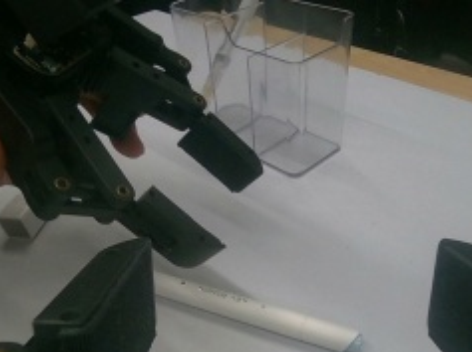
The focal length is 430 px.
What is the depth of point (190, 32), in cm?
32.0
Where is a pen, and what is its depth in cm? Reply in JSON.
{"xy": [261, 317], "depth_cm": 22.1}
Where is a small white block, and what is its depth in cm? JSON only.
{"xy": [18, 215], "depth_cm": 27.7}
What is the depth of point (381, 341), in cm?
21.6
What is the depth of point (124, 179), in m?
0.17
